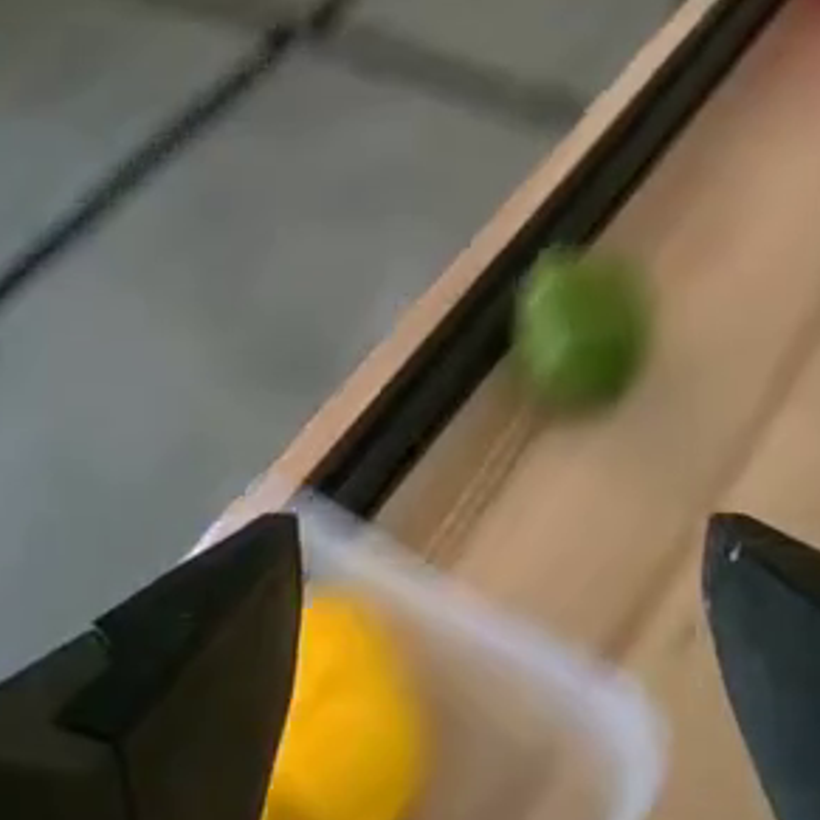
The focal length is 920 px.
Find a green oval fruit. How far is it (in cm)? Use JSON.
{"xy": [584, 308], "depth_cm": 29.7}
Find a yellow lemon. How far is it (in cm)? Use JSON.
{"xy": [348, 776], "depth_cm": 22.2}
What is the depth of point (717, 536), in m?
0.104
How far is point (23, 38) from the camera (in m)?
2.217
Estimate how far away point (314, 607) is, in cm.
23.7
